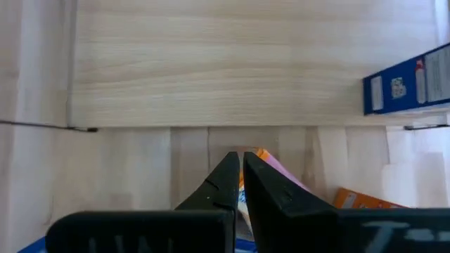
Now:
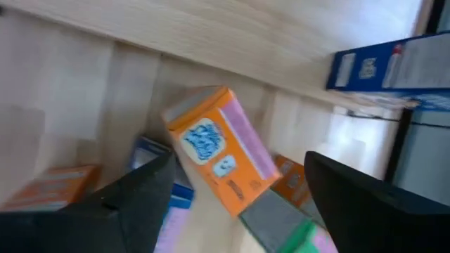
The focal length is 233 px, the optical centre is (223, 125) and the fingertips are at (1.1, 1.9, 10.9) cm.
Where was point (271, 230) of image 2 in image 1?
out of view
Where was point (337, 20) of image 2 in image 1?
[354, 50]
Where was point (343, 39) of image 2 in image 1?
[366, 64]
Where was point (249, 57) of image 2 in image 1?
[281, 108]
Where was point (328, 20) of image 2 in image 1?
[342, 54]
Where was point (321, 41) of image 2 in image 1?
[344, 73]
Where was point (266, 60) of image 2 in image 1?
[297, 106]
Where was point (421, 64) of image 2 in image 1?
[446, 74]
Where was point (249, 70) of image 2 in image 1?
[284, 119]
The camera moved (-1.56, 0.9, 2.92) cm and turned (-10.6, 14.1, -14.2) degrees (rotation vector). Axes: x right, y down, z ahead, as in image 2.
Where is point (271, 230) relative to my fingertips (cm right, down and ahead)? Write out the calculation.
Match in image 1: out of view, so can't triangulate
Estimated depth ~ 18.1 cm
Right of the camera = (x - centre x) * depth / focal length = (271 - 223) * 18.1 / 233 = 3.7 cm
Down from the camera = (y - centre y) * depth / focal length = (230 - 125) * 18.1 / 233 = 8.2 cm
Offset = (right, down, depth) - fingertips = (3.7, 8.2, 18.1) - (1.1, 1.9, 10.9) = (2.6, 6.3, 7.2) cm
Would closing now pinch that exact spot? no
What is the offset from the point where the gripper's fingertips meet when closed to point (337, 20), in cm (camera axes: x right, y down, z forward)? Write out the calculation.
Match in image 1: (354, 50)
Lens distortion: small
With the camera's turn undone = (354, 50) rotated by (10.6, -14.1, 14.2) degrees = (311, 38)
Shift in x = 311 - 337 = -26 px
Pixels from centre = 311 - 223 = 88 px
Depth = (focal length * move right - pixels from centre * move ahead) / shift = (233 * (-1.56) - 88 * 2.92) / (-26) = (-363.48 - 256.96) / (-26) = -620.44 / (-26) = 23.9 cm
Right of the camera ~ 11.8 cm
Down from the camera ~ -10.9 cm
Offset = (right, down, depth) - fingertips = (11.8, -10.9, 23.9) - (1.1, 1.9, 10.9) = (10.7, -12.8, 13.0) cm
Would closing now pinch that exact spot? no
